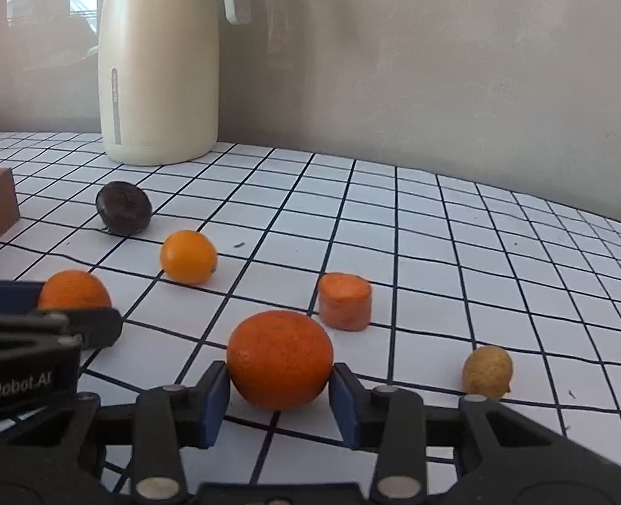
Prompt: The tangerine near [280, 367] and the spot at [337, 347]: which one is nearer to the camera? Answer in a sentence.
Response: The tangerine near [280, 367] sits closer.

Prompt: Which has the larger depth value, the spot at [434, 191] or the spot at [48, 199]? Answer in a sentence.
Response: I'd go with the spot at [434, 191].

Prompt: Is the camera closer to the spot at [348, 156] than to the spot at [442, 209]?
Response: Nope

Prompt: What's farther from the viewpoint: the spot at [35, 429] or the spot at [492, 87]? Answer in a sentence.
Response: The spot at [492, 87] is further away.

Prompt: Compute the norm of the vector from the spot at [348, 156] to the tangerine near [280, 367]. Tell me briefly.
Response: Around 15.9 inches, point to point.

